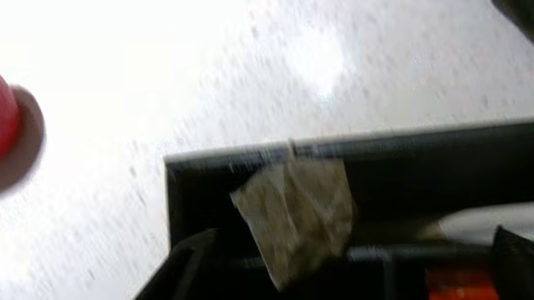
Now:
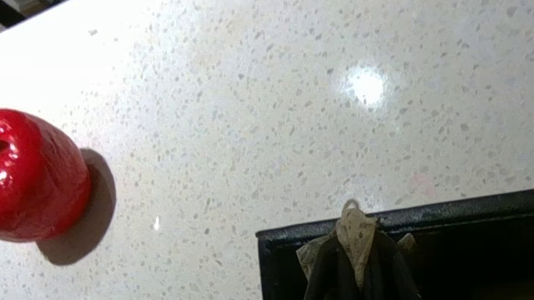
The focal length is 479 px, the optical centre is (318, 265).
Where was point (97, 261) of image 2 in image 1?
[23, 193]
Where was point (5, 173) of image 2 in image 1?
out of view
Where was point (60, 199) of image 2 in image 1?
out of view
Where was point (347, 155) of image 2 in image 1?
[263, 109]
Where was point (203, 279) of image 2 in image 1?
[126, 215]
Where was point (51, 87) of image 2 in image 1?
out of view
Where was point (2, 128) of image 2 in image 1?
out of view
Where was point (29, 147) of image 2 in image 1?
out of view
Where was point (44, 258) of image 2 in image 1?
out of view
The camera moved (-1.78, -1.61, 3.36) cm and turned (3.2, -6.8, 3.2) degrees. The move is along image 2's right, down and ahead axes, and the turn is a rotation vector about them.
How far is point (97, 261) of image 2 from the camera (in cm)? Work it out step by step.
Match in image 1: (23, 193)
Lens distortion: small
Corrected for the turn = (23, 193) rotated by (-3.2, 6.8, -3.2) degrees = (95, 238)
Shift in y = 238 - 261 = -23 px
Pixels from centre = 238 - 265 = -27 px
Depth = (focal length * move down - pixels from centre * move ahead) / shift = (479 * (-1.61) - (-27) * 3.36) / (-23) = (-771.19 - (-90.72)) / (-23) = -680.47 / (-23) = 29.6 cm
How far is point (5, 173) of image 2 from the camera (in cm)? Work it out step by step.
Match in image 1: out of view, so can't triangulate
Depth by eye: about 26.2 cm
